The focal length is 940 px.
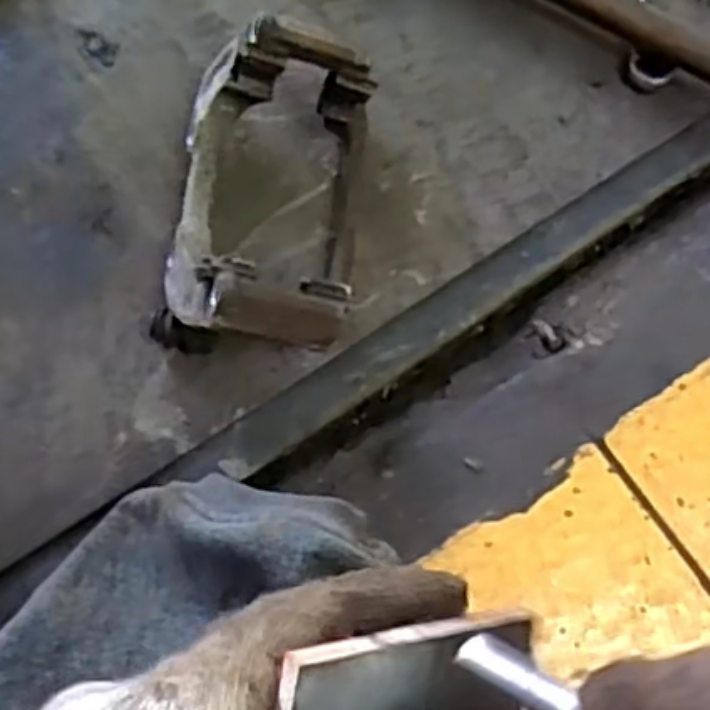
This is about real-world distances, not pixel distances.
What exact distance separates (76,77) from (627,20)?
14.03 inches

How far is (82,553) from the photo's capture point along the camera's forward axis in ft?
1.486

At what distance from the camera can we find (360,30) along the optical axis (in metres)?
0.640

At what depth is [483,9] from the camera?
64.1cm

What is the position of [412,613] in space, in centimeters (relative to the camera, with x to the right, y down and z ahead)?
(1.3, 6.0, 21.9)

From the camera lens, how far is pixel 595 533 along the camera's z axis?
0.518 metres

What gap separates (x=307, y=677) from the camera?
18.8 centimetres

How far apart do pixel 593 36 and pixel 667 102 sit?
6.6cm

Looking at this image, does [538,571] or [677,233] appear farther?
[677,233]

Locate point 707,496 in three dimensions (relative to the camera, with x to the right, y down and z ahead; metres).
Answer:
(0.196, 0.079, 0.529)

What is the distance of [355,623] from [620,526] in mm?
343

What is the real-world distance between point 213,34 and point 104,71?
0.076 m

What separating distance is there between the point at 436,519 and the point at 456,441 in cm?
4.8

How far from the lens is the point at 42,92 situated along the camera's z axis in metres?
0.611

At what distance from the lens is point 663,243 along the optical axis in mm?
615

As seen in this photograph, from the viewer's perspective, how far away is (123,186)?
595 mm

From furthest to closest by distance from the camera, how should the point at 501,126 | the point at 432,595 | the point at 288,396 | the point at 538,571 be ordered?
1. the point at 501,126
2. the point at 288,396
3. the point at 538,571
4. the point at 432,595

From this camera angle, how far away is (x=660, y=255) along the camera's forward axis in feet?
1.993

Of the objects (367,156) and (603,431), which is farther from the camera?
(367,156)

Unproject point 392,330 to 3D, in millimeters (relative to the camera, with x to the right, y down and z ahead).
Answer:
(23, -15, 583)

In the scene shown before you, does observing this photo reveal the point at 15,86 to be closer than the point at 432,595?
No

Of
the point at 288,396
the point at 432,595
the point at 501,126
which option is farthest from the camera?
the point at 501,126

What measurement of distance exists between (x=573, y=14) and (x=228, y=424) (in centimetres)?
35.5
